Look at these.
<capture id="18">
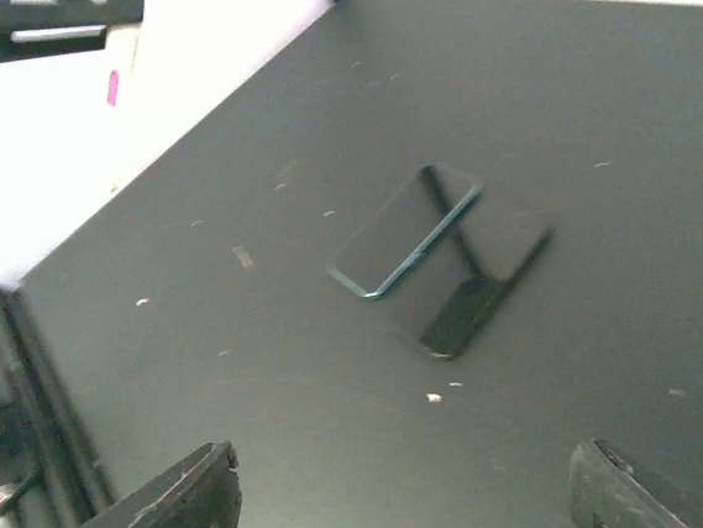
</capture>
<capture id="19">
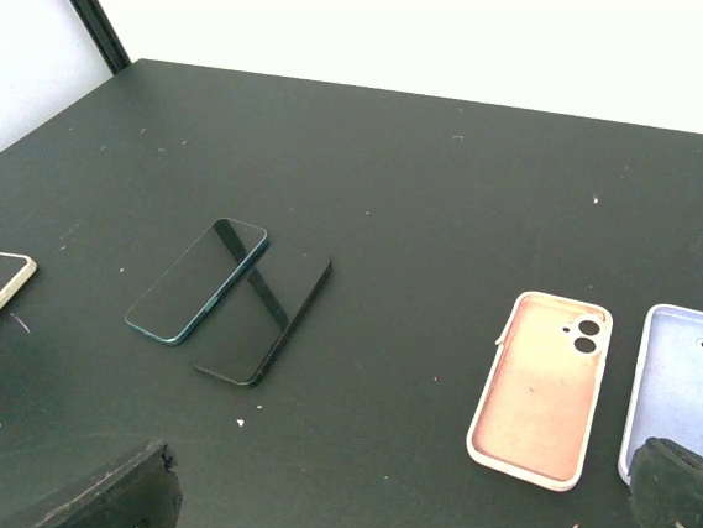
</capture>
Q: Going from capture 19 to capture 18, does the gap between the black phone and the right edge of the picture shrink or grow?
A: Shrink
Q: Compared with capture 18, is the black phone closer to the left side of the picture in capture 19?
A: Yes
